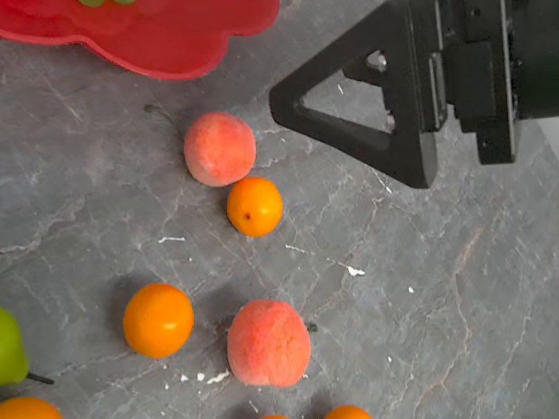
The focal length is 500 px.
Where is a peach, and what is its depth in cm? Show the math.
Pixel: (271, 348)
Edges: (228, 343), (309, 343)
Apparent span = 309 - 228 = 81 px
Physical span ≈ 4.1 cm
Depth = focal length × physical span / apparent span = 500 × 4.1 / 81 = 25.3 cm
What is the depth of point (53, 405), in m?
0.21
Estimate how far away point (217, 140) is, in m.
0.28
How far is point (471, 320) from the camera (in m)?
0.41
